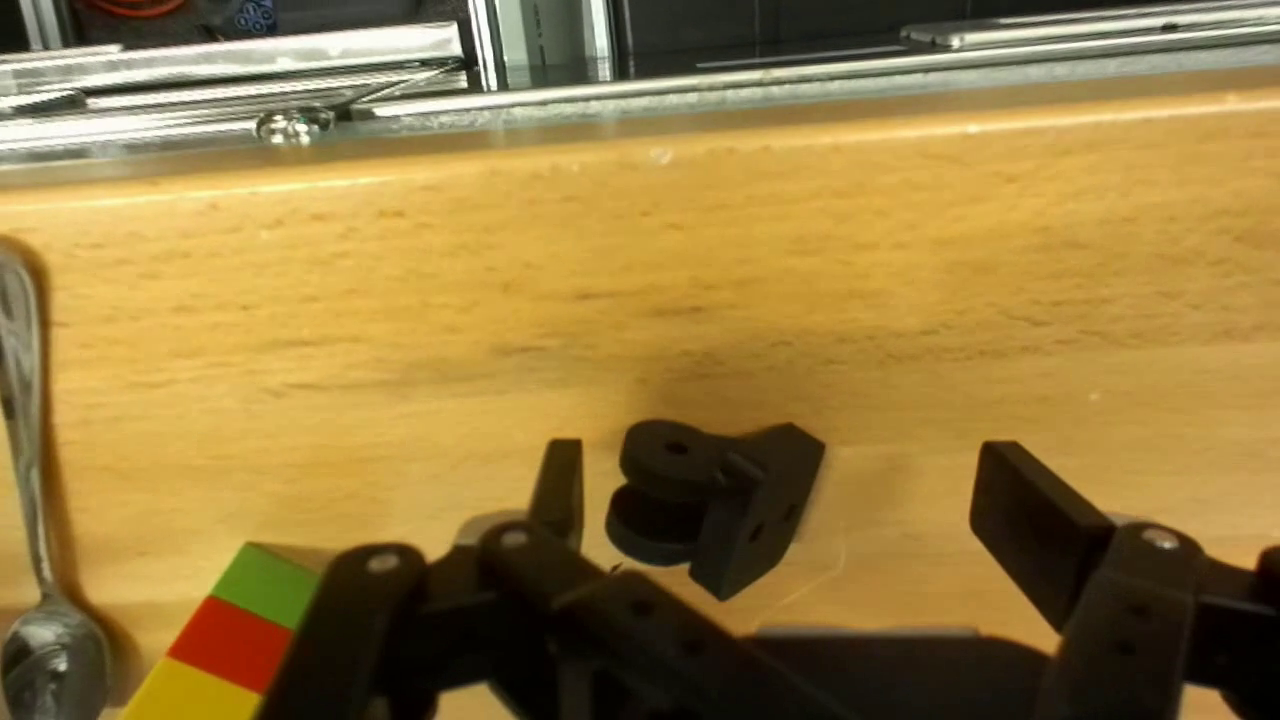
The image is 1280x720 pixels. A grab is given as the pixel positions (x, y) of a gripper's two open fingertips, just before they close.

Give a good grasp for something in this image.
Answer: [[571, 459], [846, 506]]

